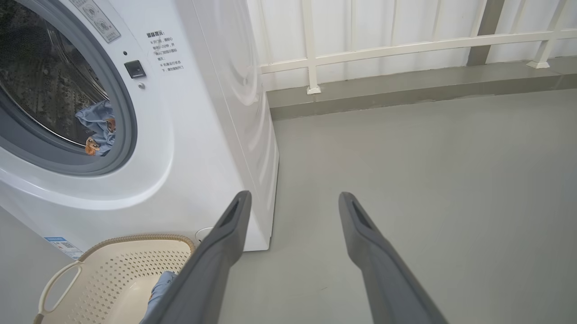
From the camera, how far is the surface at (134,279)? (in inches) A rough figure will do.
20 inches
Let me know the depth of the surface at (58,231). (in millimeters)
494 millimeters
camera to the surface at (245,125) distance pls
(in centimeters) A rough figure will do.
43 centimeters
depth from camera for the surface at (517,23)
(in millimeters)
857 millimeters
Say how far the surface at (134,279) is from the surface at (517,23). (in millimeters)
1630 millimeters
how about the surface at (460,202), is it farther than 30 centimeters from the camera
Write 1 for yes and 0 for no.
1
